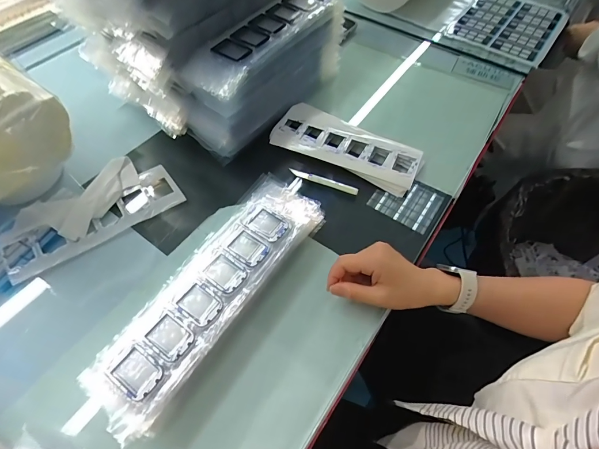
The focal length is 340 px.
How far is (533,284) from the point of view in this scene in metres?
0.412

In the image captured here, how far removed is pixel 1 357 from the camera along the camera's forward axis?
1.249ft

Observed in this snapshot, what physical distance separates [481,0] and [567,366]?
1.056m

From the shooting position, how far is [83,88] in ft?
1.955

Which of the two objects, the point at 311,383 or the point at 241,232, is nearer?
the point at 311,383

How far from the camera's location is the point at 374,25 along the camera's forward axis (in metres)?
0.797

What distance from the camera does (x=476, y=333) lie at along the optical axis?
538 mm

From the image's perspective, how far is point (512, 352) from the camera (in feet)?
1.709

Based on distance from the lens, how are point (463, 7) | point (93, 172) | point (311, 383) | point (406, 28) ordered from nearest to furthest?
1. point (311, 383)
2. point (93, 172)
3. point (406, 28)
4. point (463, 7)

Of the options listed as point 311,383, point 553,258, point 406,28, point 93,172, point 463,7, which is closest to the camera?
point 311,383

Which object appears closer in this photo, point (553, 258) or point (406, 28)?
point (406, 28)

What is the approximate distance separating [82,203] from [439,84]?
64.3 centimetres

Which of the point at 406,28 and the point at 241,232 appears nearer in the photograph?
the point at 241,232

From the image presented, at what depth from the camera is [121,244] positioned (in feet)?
1.506

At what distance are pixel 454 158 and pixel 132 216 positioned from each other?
636 millimetres

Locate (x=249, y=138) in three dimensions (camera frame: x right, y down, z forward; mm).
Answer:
(-78, -133, 529)

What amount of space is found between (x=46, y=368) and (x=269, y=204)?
0.312 m

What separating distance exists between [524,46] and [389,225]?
65.1 centimetres

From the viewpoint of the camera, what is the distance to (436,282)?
1.294 ft

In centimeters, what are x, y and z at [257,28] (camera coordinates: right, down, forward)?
(-6.0, -28.3, 49.3)

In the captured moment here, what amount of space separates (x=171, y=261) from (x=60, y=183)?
220mm

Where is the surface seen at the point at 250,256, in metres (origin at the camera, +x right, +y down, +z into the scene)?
(-0.057, 0.037, 0.392)

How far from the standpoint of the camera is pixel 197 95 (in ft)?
1.563
